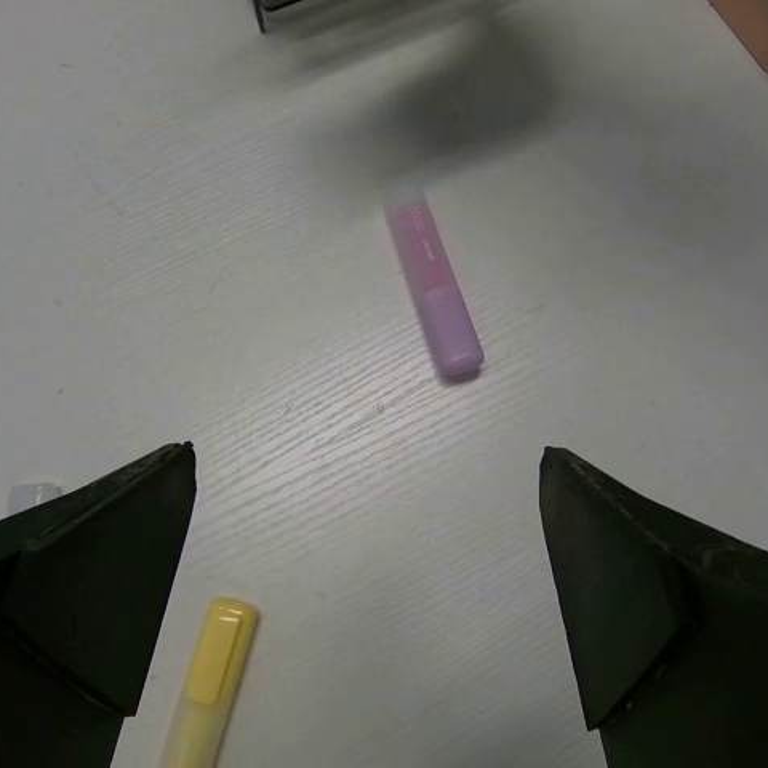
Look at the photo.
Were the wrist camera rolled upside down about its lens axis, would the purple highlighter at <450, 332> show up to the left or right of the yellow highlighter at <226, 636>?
left

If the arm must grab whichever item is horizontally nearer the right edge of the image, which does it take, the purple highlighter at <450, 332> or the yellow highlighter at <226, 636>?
the purple highlighter

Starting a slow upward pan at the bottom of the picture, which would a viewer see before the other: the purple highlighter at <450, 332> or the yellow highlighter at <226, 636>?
the yellow highlighter

